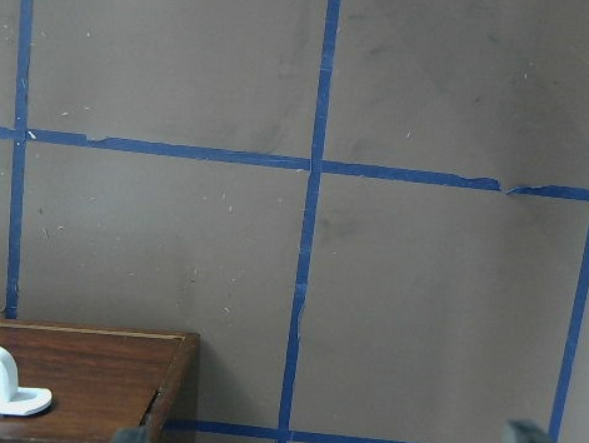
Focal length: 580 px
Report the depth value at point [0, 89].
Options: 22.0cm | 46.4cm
46.4cm
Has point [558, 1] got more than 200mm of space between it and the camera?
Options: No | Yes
Yes
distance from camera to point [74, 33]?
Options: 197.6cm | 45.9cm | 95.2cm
45.9cm
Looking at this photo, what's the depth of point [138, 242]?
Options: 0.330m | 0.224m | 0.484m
0.484m
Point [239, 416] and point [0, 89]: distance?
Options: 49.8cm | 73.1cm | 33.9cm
33.9cm
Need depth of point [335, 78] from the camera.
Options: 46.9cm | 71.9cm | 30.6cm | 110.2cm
46.9cm
